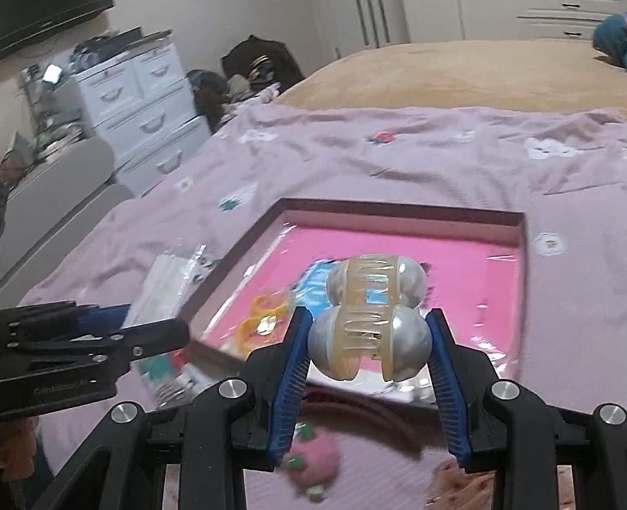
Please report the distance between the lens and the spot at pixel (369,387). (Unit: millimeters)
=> Looks like 279 millimeters.
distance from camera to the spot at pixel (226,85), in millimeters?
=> Estimated at 1831 millimeters.
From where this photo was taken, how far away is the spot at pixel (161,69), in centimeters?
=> 138.6 centimeters or so.
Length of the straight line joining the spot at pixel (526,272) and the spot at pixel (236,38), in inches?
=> Roughly 99.5 inches.
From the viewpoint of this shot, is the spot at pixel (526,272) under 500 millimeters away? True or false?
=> true
